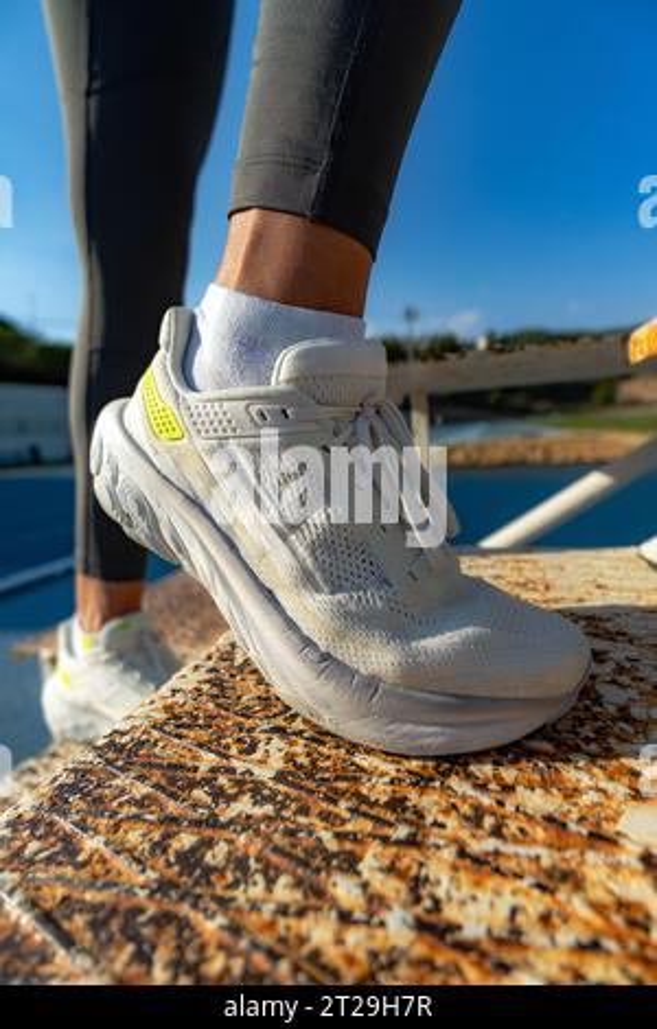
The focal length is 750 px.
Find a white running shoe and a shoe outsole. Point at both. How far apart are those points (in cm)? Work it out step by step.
White running shoe: pixel (329, 572), depth ≈ 36.4 cm
Shoe outsole: pixel (281, 633), depth ≈ 36.7 cm
Difference in the image plane ≈ 3.8 cm
Depth difference = 36.7 - 36.4 = 0.3 cm
Total distance = √(difference in the image plane² + depth difference²) = √(3.8² + 0.3²) = 3.8 cm
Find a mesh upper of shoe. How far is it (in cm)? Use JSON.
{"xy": [382, 570], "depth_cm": 36.5}
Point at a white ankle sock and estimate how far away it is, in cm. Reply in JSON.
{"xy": [252, 338], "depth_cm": 38.8}
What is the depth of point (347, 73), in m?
0.352
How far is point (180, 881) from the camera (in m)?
0.281
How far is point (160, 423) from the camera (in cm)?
41.6
